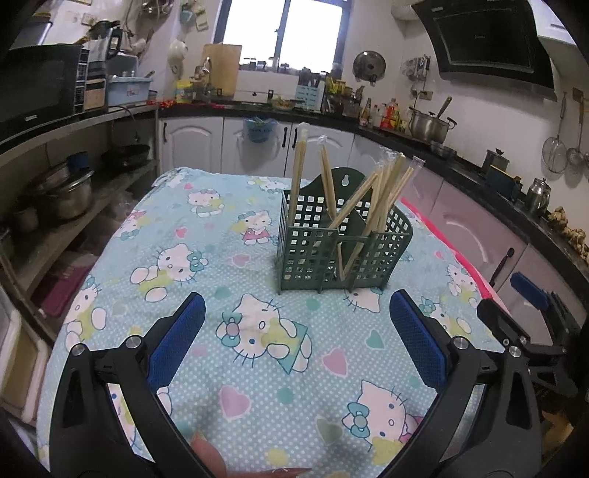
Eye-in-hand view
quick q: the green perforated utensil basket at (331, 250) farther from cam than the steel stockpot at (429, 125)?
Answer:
No.
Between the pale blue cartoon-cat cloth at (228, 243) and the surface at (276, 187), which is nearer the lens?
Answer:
The pale blue cartoon-cat cloth at (228, 243).
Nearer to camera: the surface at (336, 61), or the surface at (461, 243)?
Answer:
The surface at (461, 243).
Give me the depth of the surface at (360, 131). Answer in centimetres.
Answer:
125.2 cm.
